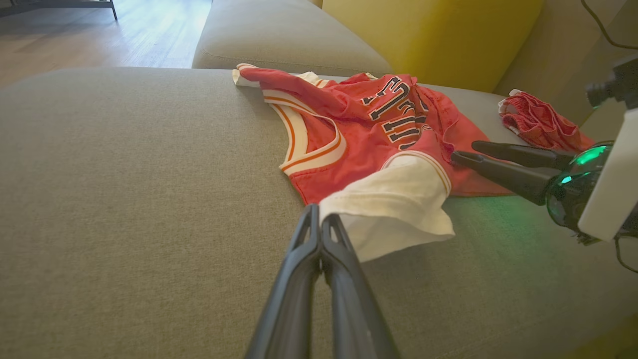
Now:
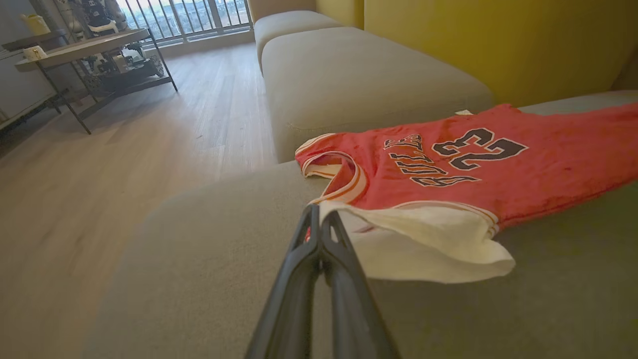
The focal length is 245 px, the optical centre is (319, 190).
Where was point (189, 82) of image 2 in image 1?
[133, 15]
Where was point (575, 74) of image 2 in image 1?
[459, 72]
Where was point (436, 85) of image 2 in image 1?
[348, 53]
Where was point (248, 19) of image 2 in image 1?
out of view
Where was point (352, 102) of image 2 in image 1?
[268, 45]
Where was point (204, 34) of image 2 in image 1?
out of view
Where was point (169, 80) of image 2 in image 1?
[110, 5]
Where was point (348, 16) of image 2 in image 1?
out of view
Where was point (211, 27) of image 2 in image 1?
out of view
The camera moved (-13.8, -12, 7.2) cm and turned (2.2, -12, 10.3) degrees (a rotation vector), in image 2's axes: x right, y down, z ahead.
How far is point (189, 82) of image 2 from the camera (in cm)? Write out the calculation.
In image 1: (133, 15)
Lens distortion: too large to triangulate
Estimated depth ≈ 211.6 cm
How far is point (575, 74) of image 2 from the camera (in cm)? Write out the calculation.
In image 1: (459, 72)
Lens distortion: too large to triangulate
Estimated depth ≈ 55.4 cm
